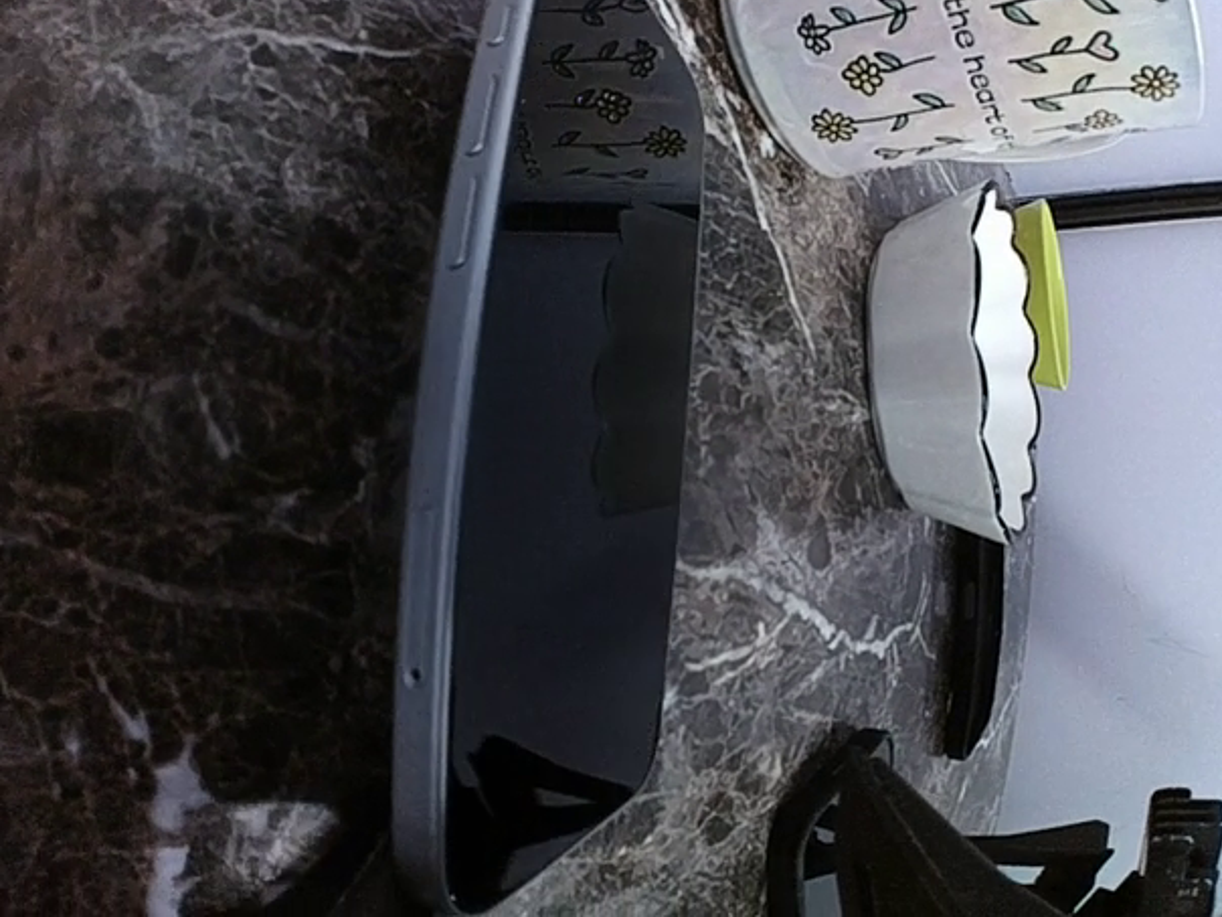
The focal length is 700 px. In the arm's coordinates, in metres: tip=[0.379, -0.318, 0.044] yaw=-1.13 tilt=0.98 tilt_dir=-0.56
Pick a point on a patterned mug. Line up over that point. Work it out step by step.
Patterned mug: pixel (879, 55)
Going straight down, the gripper lands at: (518, 754)
Gap right in the picture ~ 0.072 m
Gap up in the picture ~ 0.146 m
Picture right, in the arm's axes = (cos(yaw), sin(yaw)) = (cos(-1.13), sin(-1.13)) = (0.427, -0.904)
Picture up, in the arm's axes = (-sin(yaw), cos(yaw)) = (0.904, 0.427)
Move = gap right * picture right + gap up * picture up = 0.072 * (0.427, -0.904) + 0.146 * (0.904, 0.427) = (0.163, -0.003) m
Target = tip + move = (0.379, -0.318) + (0.163, -0.003) = (0.542, -0.321) m
Length of the move = sqrt(0.163**2 + (-0.003)**2) = 0.163 m
Lined up to begin with (within 0.02 m)? 0.163 >= 0.02, so no
